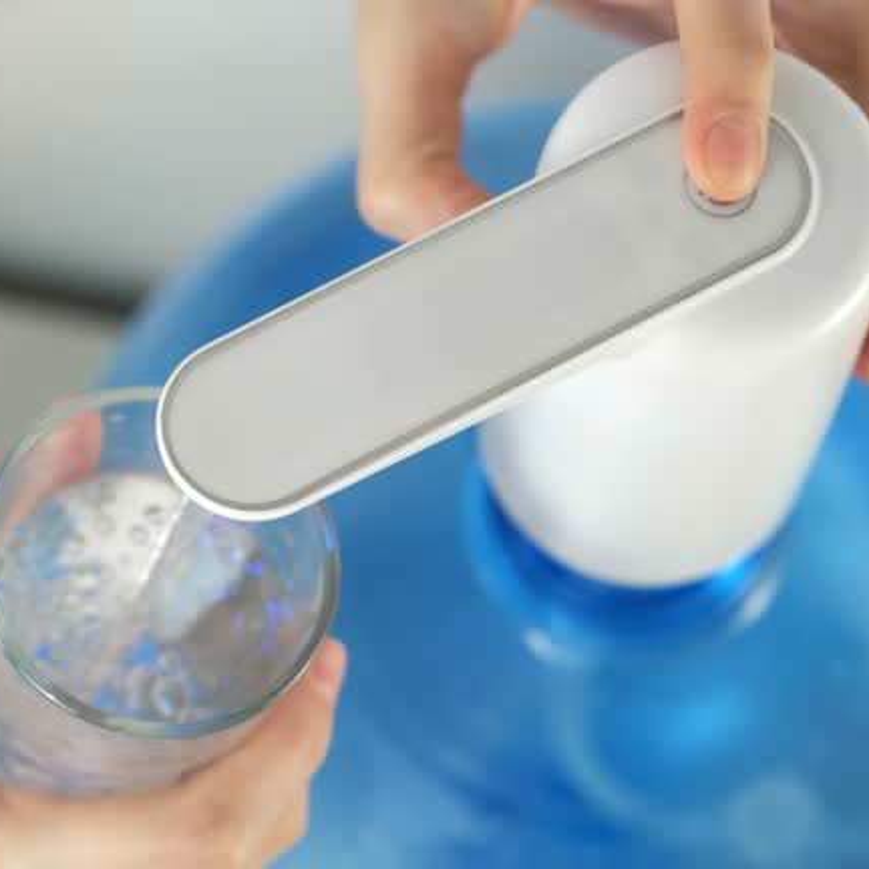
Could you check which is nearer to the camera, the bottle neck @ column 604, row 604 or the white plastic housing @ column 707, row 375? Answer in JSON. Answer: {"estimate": "white plastic housing"}
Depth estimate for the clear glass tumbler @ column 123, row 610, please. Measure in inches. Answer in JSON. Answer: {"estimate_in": 18.6}
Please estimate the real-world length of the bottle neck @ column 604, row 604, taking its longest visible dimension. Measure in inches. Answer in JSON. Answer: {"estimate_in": 2.5}
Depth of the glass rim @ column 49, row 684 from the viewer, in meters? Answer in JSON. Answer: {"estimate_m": 0.437}
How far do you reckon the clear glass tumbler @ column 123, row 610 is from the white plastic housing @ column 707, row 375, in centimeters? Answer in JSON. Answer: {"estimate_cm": 12.3}
